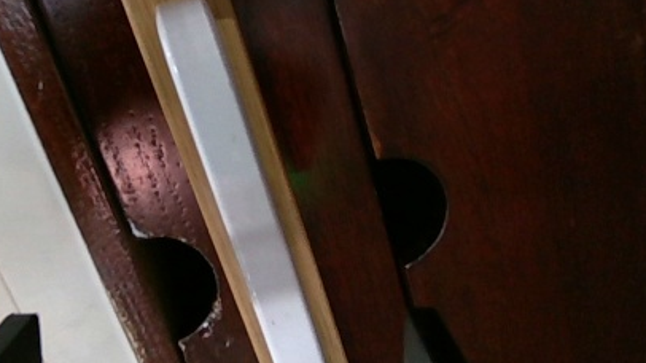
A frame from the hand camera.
To aim the arm at the handle at (242, 226), jog it 6mm right and 15mm up.
The forward distance from the fingertips along the tool axis to the handle at (242, 226) is 6mm.
